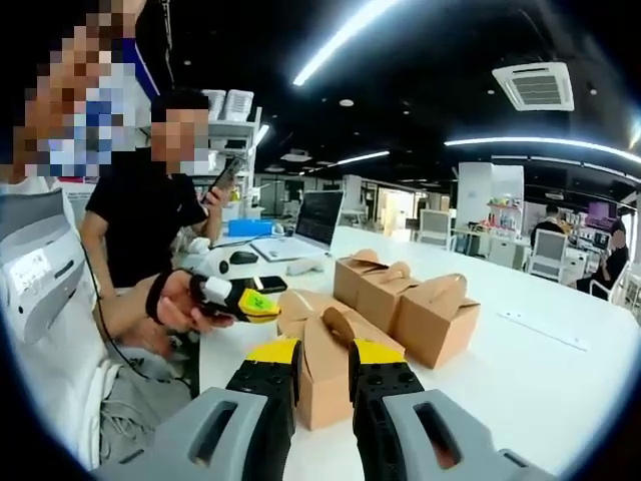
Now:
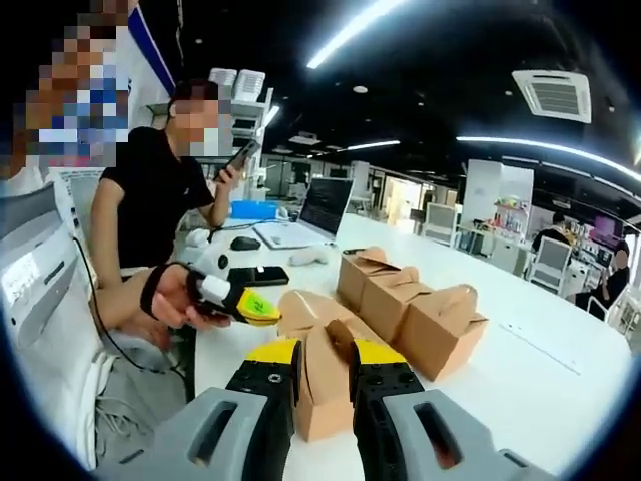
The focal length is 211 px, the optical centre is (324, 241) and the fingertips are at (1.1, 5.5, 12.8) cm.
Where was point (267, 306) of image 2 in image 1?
[267, 302]
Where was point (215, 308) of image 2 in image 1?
[218, 308]
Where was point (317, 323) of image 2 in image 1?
[314, 314]
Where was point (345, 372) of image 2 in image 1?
[344, 358]
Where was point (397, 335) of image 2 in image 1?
[392, 327]
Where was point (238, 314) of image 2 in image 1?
[240, 312]
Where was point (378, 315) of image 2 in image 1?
[373, 311]
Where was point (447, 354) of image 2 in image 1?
[441, 339]
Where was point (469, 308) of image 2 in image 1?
[459, 294]
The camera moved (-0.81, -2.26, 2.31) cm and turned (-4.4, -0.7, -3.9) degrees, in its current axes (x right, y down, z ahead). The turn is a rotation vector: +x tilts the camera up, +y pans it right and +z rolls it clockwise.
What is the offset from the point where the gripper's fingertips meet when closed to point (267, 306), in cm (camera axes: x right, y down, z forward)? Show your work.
Same point in image 1: (267, 302)
Lens distortion: small
With the camera's turn undone = (267, 302) rotated by (4.4, 0.7, 3.9) degrees = (267, 281)
Parallax in y = 281 - 306 = -25 px
Pixels from centre = 281 - 241 = 40 px
Depth = (focal length × move down - pixels from centre × move ahead) / parallax = (211 × (-2.26) - 40 × 2.31) / (-25) = (-476.86 - 92.4) / (-25) = -569.26 / (-25) = 22.8 cm
Right of the camera ≈ -6.5 cm
Down from the camera ≈ 7.4 cm
Offset = (right, down, depth) - fingertips = (-6.5, 7.4, 22.8) - (1.1, 5.5, 12.8) = (-7.6, 1.9, 10.0) cm
Would the fingertips close on that exact spot? no
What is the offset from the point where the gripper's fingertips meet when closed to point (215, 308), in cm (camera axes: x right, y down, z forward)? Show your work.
Same point in image 1: (218, 308)
Lens distortion: large, but it has little effect on this depth
With the camera's turn undone = (218, 308) rotated by (4.4, 0.7, 3.9) degrees = (220, 283)
Parallax in y = 283 - 308 = -25 px
Pixels from centre = 283 - 241 = 42 px
Depth = (focal length × move down - pixels from centre × move ahead) / parallax = (211 × (-2.26) - 42 × 2.31) / (-25) = (-476.86 - 97.02) / (-25) = -573.88 / (-25) = 23.0 cm
Right of the camera ≈ -13.6 cm
Down from the camera ≈ 8.3 cm
Offset = (right, down, depth) - fingertips = (-13.6, 8.3, 23.0) - (1.1, 5.5, 12.8) = (-14.7, 2.8, 10.2) cm
Would the fingertips close on that exact spot? no
